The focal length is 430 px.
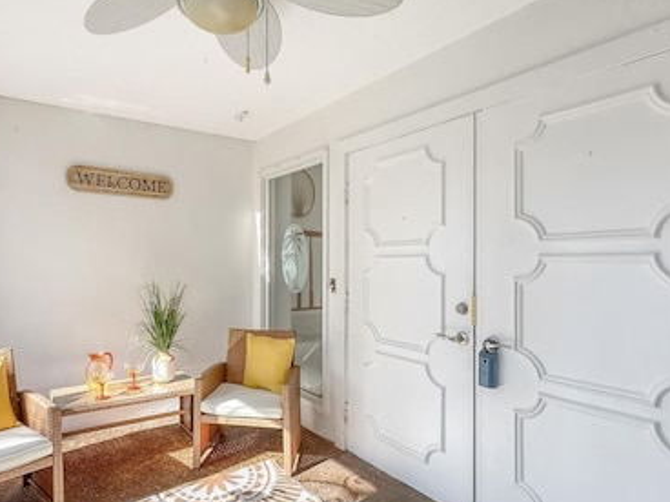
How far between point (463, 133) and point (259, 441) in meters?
2.35

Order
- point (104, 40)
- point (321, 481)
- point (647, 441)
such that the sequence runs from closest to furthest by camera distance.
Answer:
point (647, 441), point (104, 40), point (321, 481)

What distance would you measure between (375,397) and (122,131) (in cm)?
266

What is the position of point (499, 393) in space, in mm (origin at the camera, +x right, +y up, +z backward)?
(743, -678, -2121)

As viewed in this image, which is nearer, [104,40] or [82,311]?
[104,40]

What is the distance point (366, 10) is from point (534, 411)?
1.76m

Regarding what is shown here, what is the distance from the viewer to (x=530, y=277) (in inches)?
79.9

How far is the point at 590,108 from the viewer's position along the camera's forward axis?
74.2 inches

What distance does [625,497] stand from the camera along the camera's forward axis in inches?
69.2

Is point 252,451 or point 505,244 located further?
point 252,451

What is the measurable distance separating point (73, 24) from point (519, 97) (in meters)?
2.08

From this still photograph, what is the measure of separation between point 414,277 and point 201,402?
4.94ft

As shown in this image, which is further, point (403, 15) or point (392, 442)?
point (392, 442)

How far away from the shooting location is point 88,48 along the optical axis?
7.06 feet

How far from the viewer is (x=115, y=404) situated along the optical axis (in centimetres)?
227

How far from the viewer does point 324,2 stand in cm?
155

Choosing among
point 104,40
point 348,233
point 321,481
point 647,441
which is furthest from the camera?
point 348,233

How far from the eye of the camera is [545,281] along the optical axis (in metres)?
1.99

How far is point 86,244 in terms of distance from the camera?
2.95 metres

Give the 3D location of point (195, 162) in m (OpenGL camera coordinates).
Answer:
(-1.21, 0.74, -3.54)

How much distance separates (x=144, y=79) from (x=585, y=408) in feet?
9.29

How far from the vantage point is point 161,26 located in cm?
202

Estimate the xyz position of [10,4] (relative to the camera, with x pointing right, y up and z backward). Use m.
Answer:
(-1.43, 1.08, -1.75)
